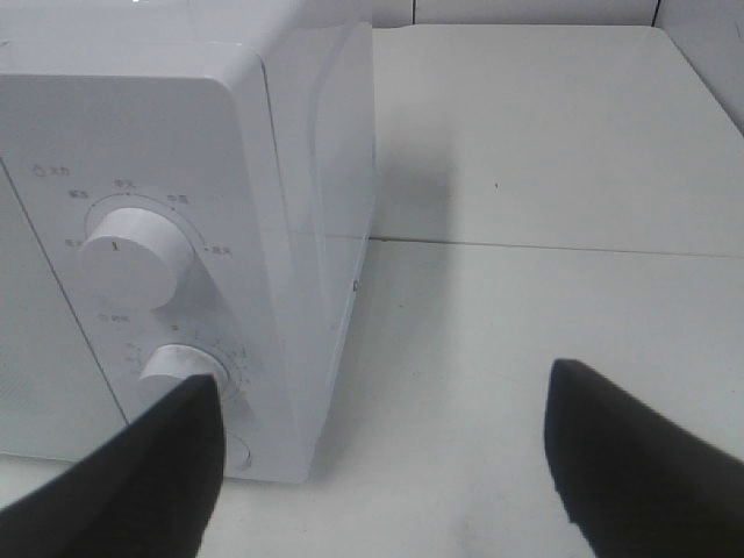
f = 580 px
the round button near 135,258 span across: 3.5 centimetres.
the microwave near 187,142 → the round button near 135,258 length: 4.9 centimetres.
